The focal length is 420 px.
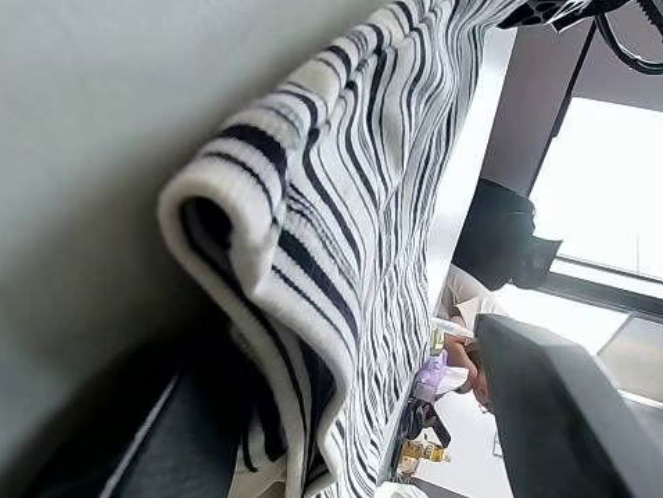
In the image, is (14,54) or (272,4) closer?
(14,54)

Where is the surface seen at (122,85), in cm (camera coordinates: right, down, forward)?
(-2.6, -2.0, 5.9)

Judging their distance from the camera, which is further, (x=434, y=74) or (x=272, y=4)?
(x=434, y=74)

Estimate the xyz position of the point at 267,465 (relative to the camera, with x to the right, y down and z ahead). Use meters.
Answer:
(-0.013, 0.043, 0.081)

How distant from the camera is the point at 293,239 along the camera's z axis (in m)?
0.068

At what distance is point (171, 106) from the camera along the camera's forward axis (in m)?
0.066

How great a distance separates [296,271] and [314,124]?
0.025 metres

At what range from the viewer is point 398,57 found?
10.3cm

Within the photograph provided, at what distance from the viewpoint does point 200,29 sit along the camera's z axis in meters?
0.068

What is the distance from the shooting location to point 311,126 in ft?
0.238

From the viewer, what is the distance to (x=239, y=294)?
6.5cm

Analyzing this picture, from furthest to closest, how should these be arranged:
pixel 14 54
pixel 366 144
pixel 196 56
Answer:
pixel 366 144
pixel 196 56
pixel 14 54

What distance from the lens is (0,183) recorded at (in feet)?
0.159

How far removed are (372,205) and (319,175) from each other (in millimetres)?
25

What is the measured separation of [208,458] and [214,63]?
0.208 feet

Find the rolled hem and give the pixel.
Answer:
(282, 242)

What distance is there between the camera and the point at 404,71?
0.341ft

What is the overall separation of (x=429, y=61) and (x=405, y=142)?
2.1 cm
